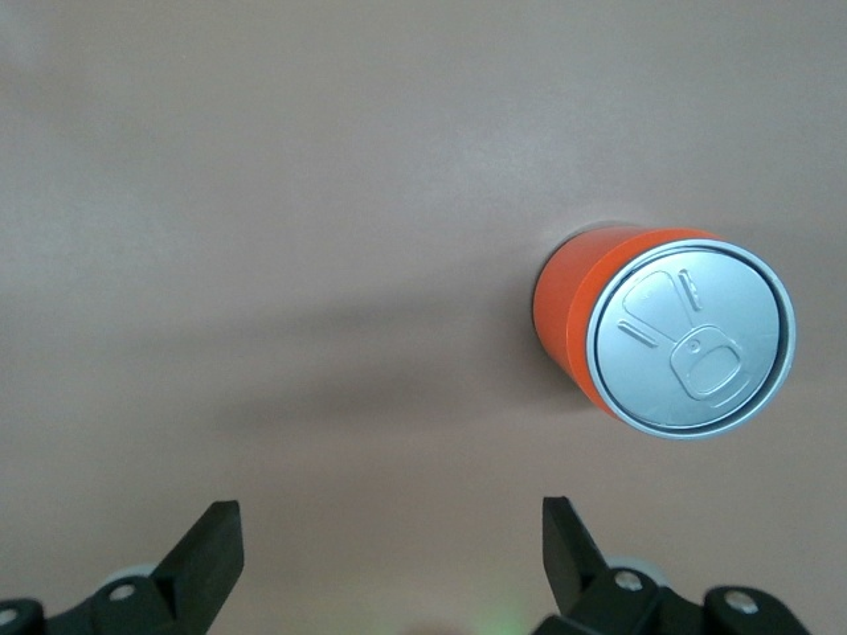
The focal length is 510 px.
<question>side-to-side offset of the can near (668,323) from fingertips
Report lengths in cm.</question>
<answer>right 20.8</answer>
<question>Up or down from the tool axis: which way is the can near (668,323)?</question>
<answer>up</answer>
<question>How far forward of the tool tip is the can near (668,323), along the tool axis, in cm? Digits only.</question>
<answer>25.0</answer>
